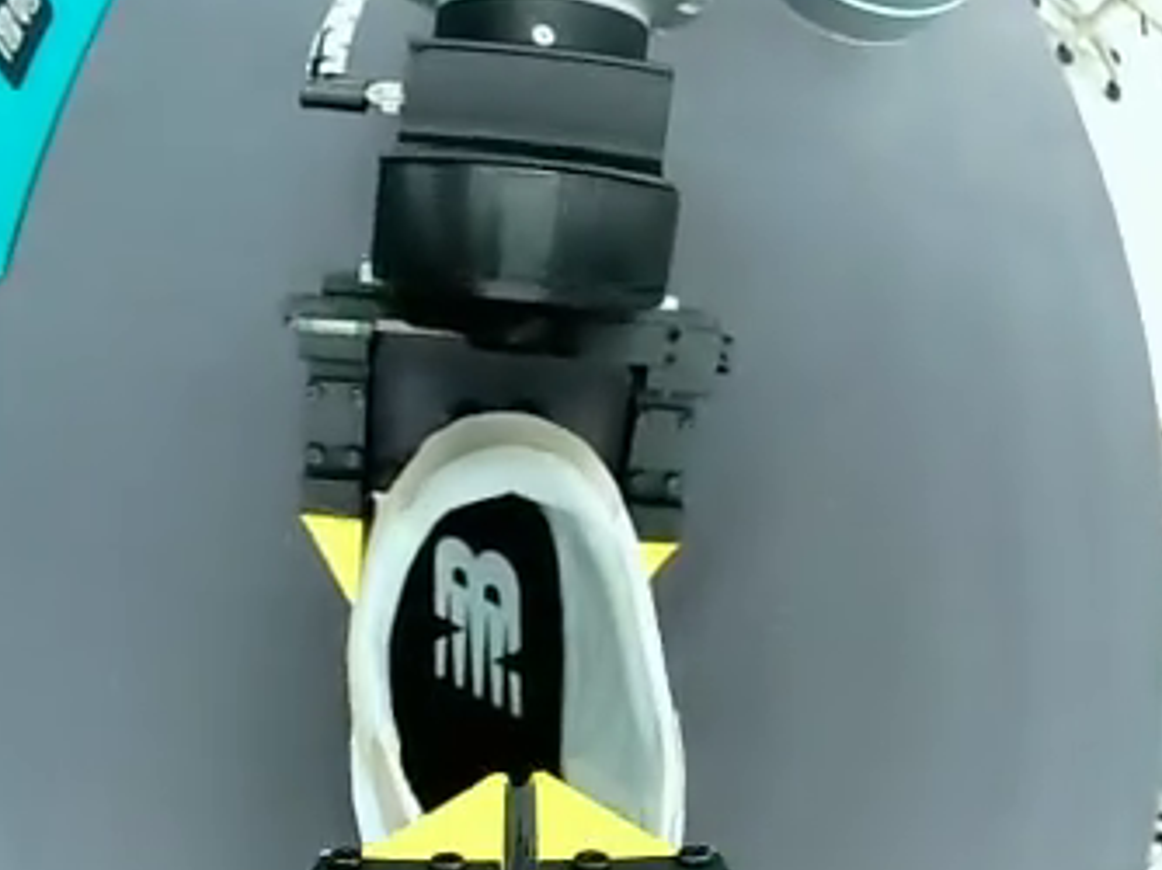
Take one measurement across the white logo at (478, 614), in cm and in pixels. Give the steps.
Real span: about 4.6 cm
Opposite edges: (478, 555), (478, 694)
Apparent span = 694 - 555 = 139 px
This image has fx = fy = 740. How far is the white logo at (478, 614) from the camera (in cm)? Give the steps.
Distance from the camera = focal length * real span / apparent span = 740 * 4.6 / 139 = 24.5 cm
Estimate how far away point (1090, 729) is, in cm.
30.4
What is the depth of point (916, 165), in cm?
34.2
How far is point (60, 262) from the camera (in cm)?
27.6
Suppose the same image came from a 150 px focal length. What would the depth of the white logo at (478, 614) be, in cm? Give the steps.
Distance from the camera = focal length * real span / apparent span = 150 * 4.6 / 139 = 5.0 cm
